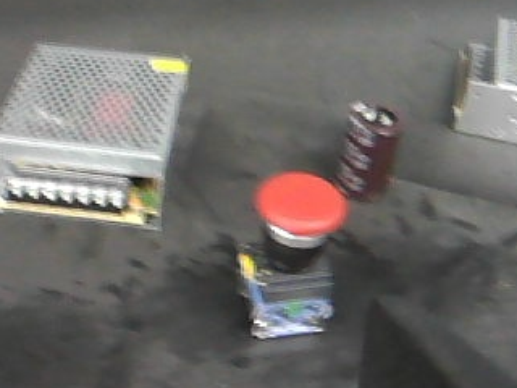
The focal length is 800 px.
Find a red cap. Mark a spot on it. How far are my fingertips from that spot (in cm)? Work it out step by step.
Where the fingertips would meet: at (163, 351), depth ≈ 12.0 cm
Red cap: at (299, 204), depth ≈ 35.0 cm
Ahead = object depth - fingertip depth = 35.0 - 12.0 = 23.0 cm
Right of the fingertips ≈ 6.0 cm
Down from the fingertips ≈ -0.7 cm
Distance = √(ahead² + right² + down²) = √(23.0² + 6.0² + (-0.7)²) = 23.8 cm
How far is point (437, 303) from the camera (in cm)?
40.6
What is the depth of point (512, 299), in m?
0.41
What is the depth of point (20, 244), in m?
0.43
